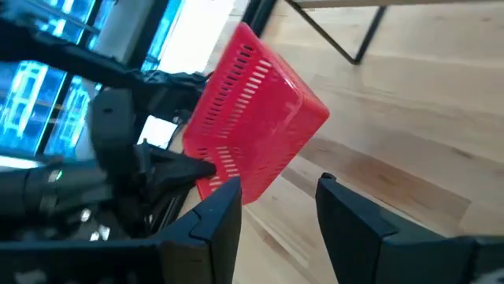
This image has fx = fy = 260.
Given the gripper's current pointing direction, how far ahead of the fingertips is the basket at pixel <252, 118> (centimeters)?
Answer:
18.3 centimeters.
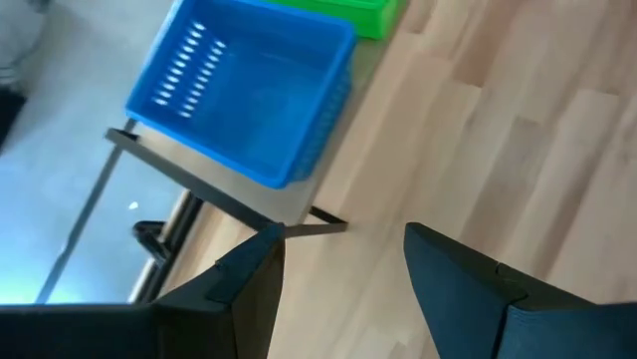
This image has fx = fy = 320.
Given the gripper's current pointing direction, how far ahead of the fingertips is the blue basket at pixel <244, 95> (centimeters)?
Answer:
19.0 centimeters.
